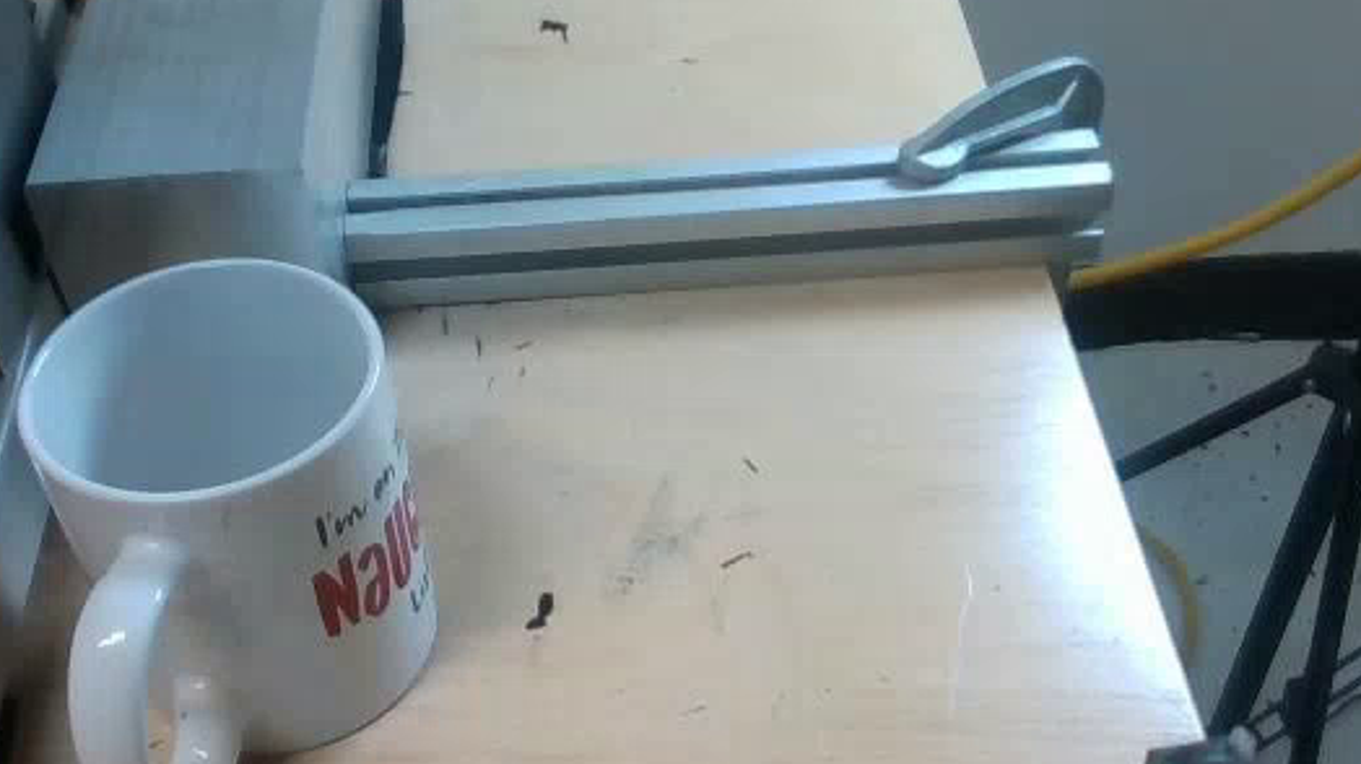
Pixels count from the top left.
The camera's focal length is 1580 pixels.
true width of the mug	77 mm.
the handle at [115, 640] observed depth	325 mm.
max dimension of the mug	120 mm.
